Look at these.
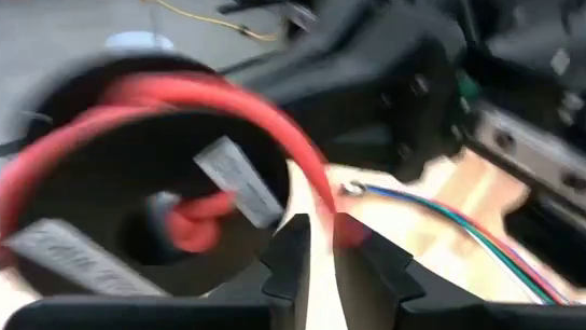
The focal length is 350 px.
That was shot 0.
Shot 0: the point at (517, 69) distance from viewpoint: 11 centimeters
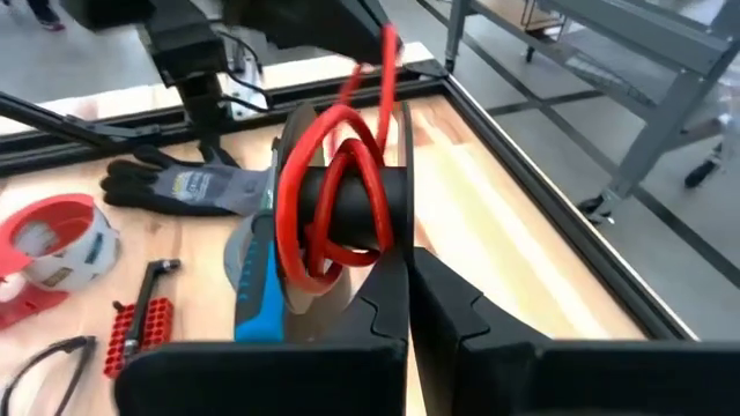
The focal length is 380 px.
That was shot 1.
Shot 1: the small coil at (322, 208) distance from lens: 11 centimeters
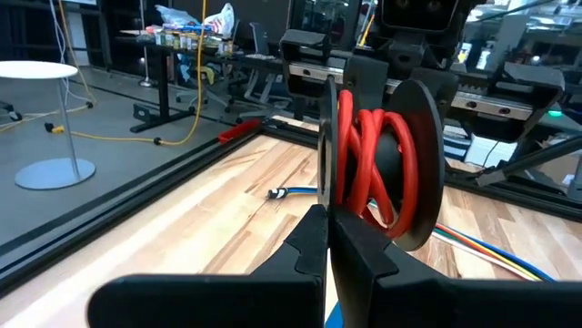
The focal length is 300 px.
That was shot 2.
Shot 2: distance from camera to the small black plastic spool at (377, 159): 12 centimeters
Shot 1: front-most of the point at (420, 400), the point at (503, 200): The point at (420, 400)
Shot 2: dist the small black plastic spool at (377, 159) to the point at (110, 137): 289 centimeters
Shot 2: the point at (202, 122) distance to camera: 316 centimeters
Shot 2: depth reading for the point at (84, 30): 422 centimeters
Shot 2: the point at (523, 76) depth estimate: 18 centimeters
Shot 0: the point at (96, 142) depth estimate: 6 centimeters
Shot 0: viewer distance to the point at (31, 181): 6 centimeters
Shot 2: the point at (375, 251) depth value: 7 centimeters
